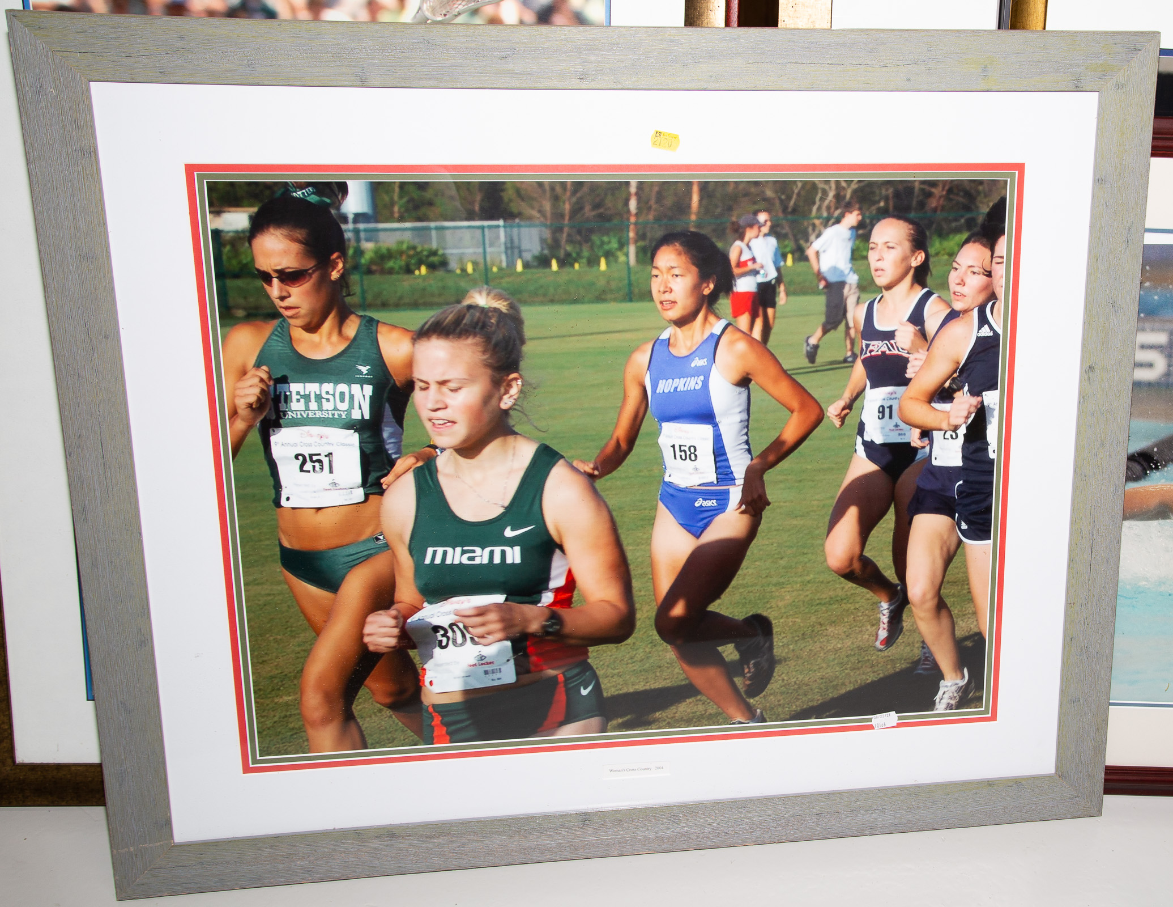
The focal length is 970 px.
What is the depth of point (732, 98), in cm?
72.2
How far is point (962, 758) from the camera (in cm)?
83.0
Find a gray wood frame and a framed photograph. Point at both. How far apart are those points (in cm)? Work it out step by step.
Gray wood frame: pixel (550, 61), depth ≈ 70.5 cm
Framed photograph: pixel (576, 276), depth ≈ 74.3 cm
Gap in the image plane ≈ 15.1 cm
Depth gap = 74.3 − 70.5 = 3.8 cm
Total distance = √(gap in the image plane² + depth gap²) = √(15.1² + 3.8²) = 15.6 cm
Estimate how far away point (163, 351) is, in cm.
72.0
